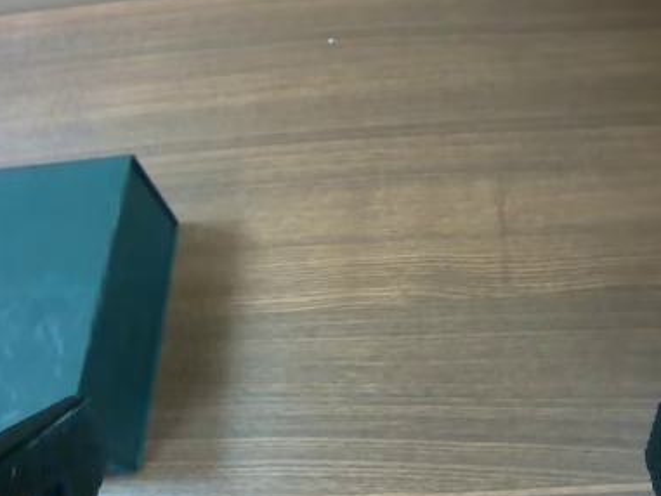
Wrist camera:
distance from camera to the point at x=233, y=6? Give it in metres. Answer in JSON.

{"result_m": 0.583}

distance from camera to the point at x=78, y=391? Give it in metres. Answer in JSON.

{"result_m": 0.299}

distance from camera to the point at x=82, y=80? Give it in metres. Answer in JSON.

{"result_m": 0.554}

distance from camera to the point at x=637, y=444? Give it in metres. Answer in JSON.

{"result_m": 0.311}

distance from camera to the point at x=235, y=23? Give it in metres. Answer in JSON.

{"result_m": 0.568}

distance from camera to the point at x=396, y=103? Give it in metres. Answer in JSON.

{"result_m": 0.478}

